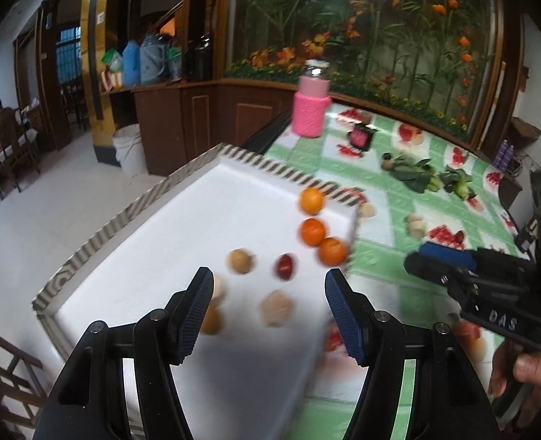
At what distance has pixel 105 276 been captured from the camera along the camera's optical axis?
173mm

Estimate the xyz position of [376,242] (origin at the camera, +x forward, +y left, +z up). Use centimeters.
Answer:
(27.5, -14.5, -3.1)

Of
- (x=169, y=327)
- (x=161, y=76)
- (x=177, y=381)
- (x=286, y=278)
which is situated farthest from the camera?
(x=161, y=76)

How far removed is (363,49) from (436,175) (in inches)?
39.48

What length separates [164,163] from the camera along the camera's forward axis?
1.516 meters

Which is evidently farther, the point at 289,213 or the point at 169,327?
the point at 289,213

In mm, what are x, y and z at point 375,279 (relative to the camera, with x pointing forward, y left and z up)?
(231, -123, -69)

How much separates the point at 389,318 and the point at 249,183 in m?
0.273

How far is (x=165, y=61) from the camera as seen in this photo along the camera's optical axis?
1051mm

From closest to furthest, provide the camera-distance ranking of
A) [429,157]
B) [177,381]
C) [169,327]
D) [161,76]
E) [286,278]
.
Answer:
[169,327], [177,381], [286,278], [429,157], [161,76]

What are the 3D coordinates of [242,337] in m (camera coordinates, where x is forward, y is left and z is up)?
(0.166, 0.023, -0.098)

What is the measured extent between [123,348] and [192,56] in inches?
59.65

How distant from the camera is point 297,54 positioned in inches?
40.32

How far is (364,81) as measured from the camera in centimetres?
107.3

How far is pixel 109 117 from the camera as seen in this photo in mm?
1386

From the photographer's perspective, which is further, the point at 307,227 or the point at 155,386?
the point at 307,227

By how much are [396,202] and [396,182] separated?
0.259 feet

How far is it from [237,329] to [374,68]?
1466 mm

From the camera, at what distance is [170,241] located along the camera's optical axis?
22.3cm

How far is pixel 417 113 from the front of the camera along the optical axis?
1063mm

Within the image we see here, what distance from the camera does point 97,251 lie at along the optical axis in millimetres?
170

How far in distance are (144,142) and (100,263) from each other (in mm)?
1599
